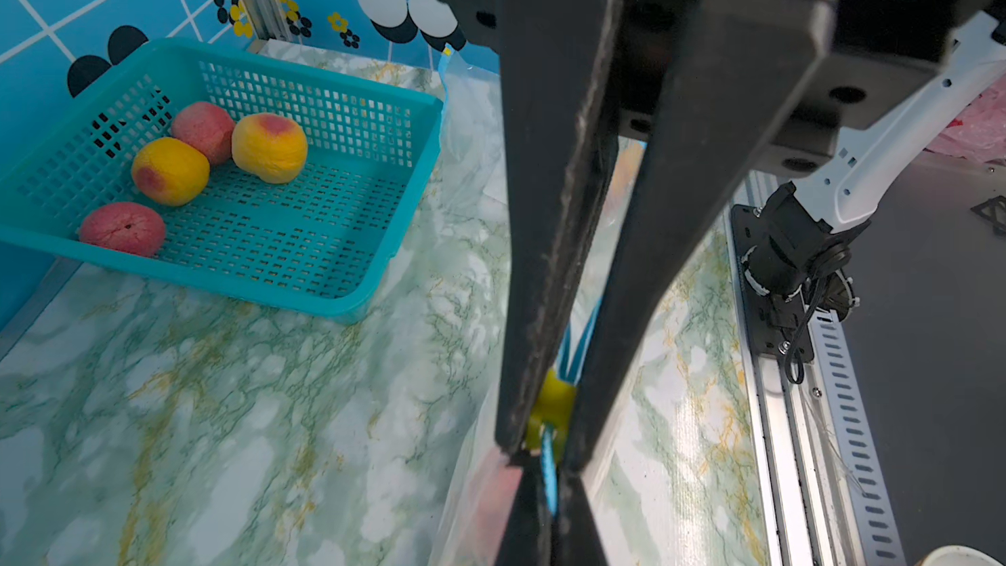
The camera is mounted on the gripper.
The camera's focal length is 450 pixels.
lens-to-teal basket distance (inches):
20
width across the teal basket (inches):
14
